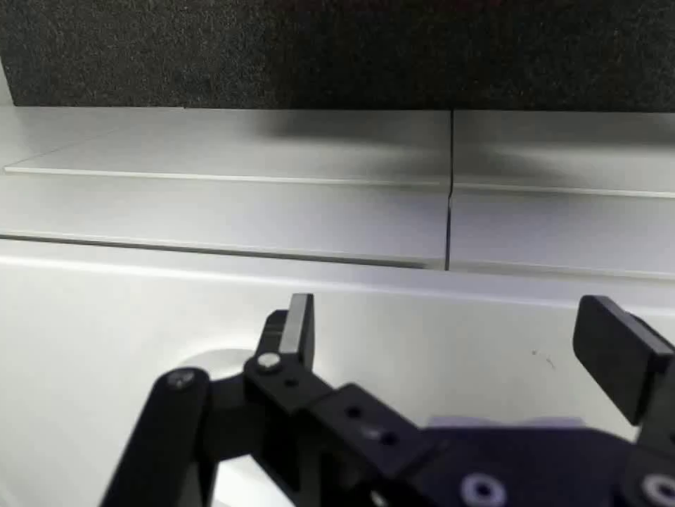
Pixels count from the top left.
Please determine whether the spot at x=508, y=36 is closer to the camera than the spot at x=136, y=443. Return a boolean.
False

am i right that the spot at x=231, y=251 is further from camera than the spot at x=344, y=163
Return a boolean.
False

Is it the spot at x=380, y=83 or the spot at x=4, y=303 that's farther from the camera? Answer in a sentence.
Seen from the camera, of the spot at x=380, y=83 and the spot at x=4, y=303 the further one is the spot at x=380, y=83.

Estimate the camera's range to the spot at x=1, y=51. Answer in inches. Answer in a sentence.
The camera is separated from the spot at x=1, y=51 by 51.2 in.

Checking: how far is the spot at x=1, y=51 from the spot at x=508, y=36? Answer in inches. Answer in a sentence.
The straight-line distance between the spot at x=1, y=51 and the spot at x=508, y=36 is 50.7 in.

